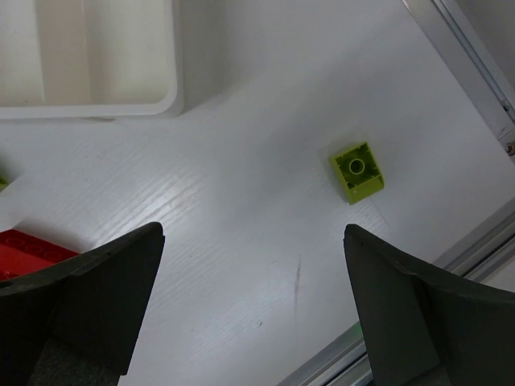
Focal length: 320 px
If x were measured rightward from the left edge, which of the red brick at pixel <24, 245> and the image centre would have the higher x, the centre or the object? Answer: the centre
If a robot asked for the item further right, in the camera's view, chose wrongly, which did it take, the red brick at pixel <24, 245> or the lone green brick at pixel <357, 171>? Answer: the red brick
